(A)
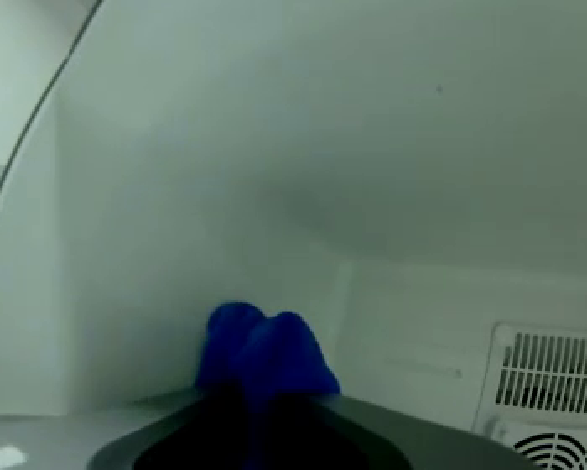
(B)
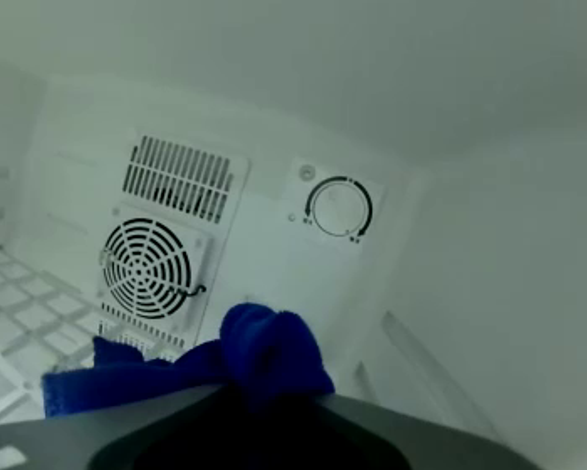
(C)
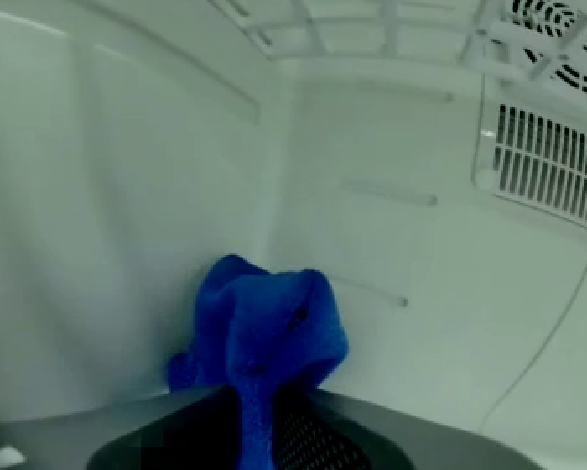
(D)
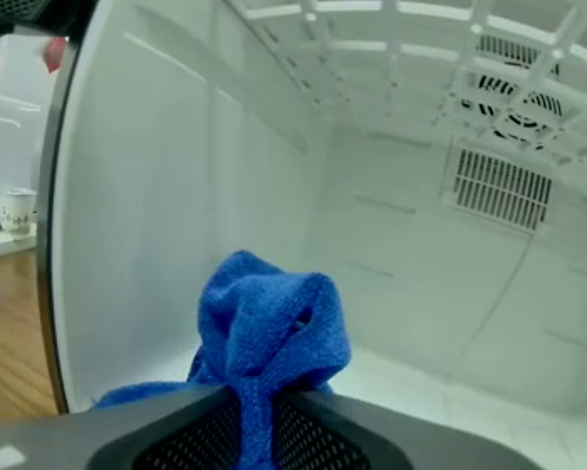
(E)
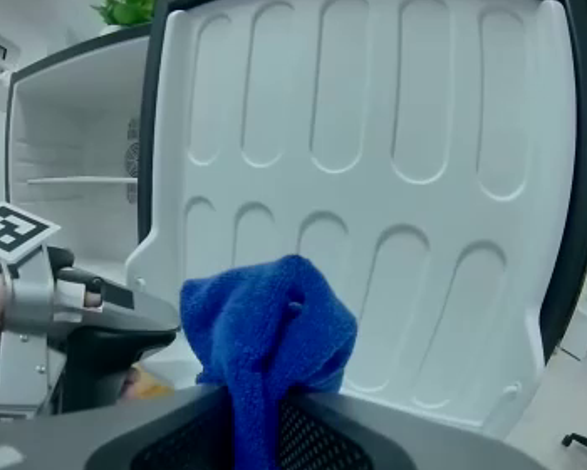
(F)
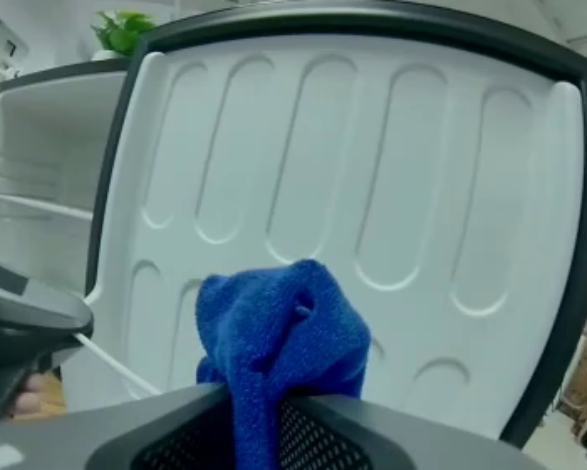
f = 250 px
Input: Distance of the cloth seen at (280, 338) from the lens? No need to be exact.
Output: The cloth seen at (280, 338) lies at roughly 0.09 m from the camera.
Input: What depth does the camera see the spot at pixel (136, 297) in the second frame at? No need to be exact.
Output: The camera is separated from the spot at pixel (136, 297) in the second frame by 0.17 m.
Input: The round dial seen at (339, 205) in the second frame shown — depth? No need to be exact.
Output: Seen from the camera, the round dial seen at (339, 205) in the second frame shown lies at a depth of 0.18 m.
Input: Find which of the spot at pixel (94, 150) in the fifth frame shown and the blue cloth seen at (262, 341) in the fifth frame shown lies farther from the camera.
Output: Measured from the camera, the farther of the spot at pixel (94, 150) in the fifth frame shown and the blue cloth seen at (262, 341) in the fifth frame shown is the spot at pixel (94, 150) in the fifth frame shown.
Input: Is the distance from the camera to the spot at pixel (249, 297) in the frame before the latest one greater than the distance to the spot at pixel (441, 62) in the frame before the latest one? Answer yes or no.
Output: no
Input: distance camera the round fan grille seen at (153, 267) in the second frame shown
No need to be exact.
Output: From where the picture was taken, the round fan grille seen at (153, 267) in the second frame shown is about 0.17 m away.
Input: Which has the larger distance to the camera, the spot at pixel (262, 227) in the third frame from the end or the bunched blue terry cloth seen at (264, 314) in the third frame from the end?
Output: Given the spot at pixel (262, 227) in the third frame from the end and the bunched blue terry cloth seen at (264, 314) in the third frame from the end, the farther one from the lens is the spot at pixel (262, 227) in the third frame from the end.
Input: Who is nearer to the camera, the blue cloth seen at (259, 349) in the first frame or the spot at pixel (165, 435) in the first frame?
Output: Looking at the blue cloth seen at (259, 349) in the first frame and the spot at pixel (165, 435) in the first frame, the camera sits closer to the spot at pixel (165, 435) in the first frame.
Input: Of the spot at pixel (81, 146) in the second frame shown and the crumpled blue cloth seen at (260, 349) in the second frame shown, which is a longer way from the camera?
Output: Ranking the spot at pixel (81, 146) in the second frame shown and the crumpled blue cloth seen at (260, 349) in the second frame shown by depth, the farther comes out as the spot at pixel (81, 146) in the second frame shown.
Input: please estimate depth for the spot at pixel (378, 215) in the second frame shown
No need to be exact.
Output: The camera sees the spot at pixel (378, 215) in the second frame shown at a depth of 0.18 m.
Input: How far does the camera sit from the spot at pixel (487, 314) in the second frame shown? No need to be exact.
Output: The camera's distance to the spot at pixel (487, 314) in the second frame shown comes out to 0.08 m.
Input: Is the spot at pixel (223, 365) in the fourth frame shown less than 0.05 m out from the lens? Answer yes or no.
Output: no
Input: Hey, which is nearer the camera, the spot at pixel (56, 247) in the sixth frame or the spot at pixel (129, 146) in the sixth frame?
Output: Of the spot at pixel (56, 247) in the sixth frame and the spot at pixel (129, 146) in the sixth frame, nearest the camera position is the spot at pixel (129, 146) in the sixth frame.
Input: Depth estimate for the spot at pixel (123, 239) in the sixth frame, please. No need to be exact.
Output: The spot at pixel (123, 239) in the sixth frame lies at roughly 0.20 m from the camera.
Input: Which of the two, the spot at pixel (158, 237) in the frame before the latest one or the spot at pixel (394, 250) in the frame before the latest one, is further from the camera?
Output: Depth comparison of the spot at pixel (158, 237) in the frame before the latest one and the spot at pixel (394, 250) in the frame before the latest one: the farther is the spot at pixel (158, 237) in the frame before the latest one.
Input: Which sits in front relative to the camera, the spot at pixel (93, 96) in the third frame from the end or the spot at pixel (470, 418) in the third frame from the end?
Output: Of the spot at pixel (93, 96) in the third frame from the end and the spot at pixel (470, 418) in the third frame from the end, the camera is closer to the spot at pixel (93, 96) in the third frame from the end.
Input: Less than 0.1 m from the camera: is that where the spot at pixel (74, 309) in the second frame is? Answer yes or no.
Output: no
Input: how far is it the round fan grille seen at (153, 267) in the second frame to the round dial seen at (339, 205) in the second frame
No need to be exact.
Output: The round dial seen at (339, 205) in the second frame lies at a distance from the round fan grille seen at (153, 267) in the second frame of about 0.14 m.
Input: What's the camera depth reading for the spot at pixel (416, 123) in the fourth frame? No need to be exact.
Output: The spot at pixel (416, 123) in the fourth frame is at a depth of 0.19 m.
